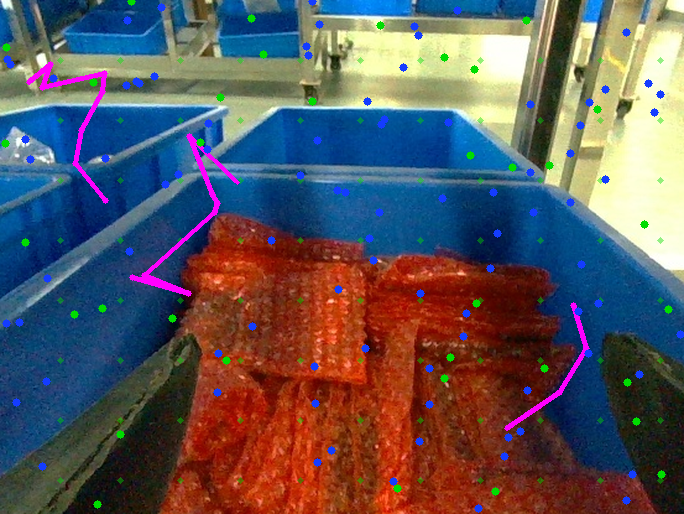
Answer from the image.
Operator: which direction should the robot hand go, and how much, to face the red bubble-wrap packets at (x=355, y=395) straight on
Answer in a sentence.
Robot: Along its own axes, the gripper should go toward the red bubble-wrap packets at (x=355, y=395) by 0.9 centimetres left and 16.1 centimetres down.
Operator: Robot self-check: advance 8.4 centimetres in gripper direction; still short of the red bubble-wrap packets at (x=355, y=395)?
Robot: yes
